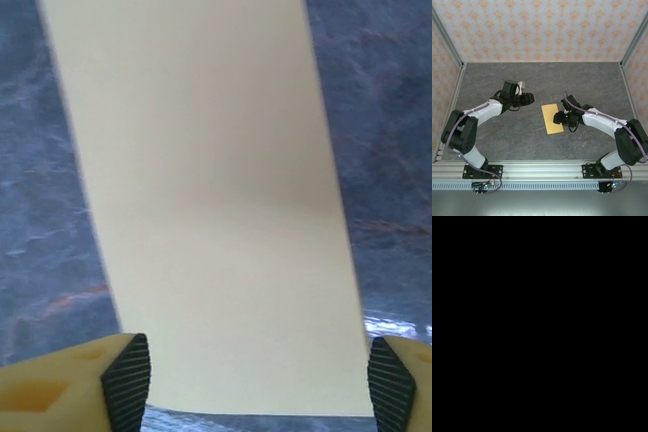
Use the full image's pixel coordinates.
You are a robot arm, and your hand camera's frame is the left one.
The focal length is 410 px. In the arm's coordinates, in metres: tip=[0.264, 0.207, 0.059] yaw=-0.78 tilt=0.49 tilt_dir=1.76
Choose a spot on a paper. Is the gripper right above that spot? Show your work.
Paper: pixel (203, 170)
Going straight down, the gripper lands at: (313, 284)
Gap right in the image: about -0.039 m
Gap up in the image: about 0.036 m
Image right, in the arm's axes = (cos(yaw), sin(yaw)) = (cos(-0.78), sin(-0.78)) = (0.711, -0.703)
Image up, in the arm's axes = (-sin(yaw), cos(yaw)) = (0.703, 0.711)
Move = gap right * image right + gap up * image up = -0.039 * (0.711, -0.703) + 0.036 * (0.703, 0.711) = (-0.002, 0.053) m
New position = tip + move = (0.264, 0.207) + (-0.002, 0.053) = (0.262, 0.260) m
Length of the move = sqrt((-0.002)^2 + 0.053^2) = 0.053 m
Lined up (within 0.02 m)? 0.053 >= 0.02, so no
